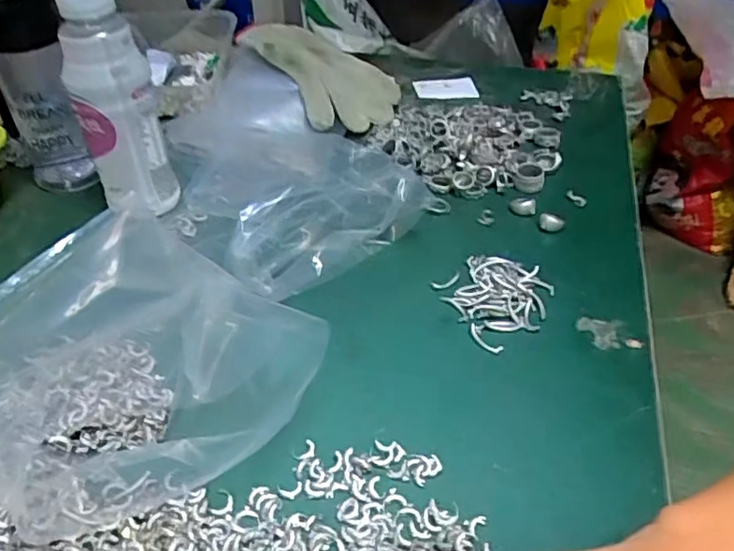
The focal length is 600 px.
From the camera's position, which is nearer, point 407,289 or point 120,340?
point 120,340

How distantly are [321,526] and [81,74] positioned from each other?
371mm

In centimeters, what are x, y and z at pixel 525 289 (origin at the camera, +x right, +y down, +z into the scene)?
(12.6, 1.1, 47.7)

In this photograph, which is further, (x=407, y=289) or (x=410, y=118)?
(x=410, y=118)

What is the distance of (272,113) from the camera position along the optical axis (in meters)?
0.639

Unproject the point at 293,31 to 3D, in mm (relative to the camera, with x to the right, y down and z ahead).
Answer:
(-83, -273, 676)

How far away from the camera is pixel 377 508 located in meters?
0.346

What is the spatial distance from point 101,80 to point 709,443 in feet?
4.296

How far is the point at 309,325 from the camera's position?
0.355m

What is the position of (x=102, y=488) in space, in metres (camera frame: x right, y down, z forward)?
(-0.155, 0.125, 0.351)

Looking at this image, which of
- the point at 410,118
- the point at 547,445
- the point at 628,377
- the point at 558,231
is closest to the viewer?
the point at 547,445

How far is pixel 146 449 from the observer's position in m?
0.368

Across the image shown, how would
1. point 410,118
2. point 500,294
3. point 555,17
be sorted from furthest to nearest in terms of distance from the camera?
point 555,17
point 410,118
point 500,294

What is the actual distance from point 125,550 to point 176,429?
0.073 metres

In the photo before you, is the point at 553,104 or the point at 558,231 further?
the point at 553,104

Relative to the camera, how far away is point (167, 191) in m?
0.549

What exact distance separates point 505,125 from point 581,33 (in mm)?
1180

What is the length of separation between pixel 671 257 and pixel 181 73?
1.421 m

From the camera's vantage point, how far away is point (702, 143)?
1.558 m

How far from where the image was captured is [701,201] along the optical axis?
5.463ft

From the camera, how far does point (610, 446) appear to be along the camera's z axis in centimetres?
38.2

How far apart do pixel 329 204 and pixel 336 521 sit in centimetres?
26.8

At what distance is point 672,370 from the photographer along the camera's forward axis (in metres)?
1.400
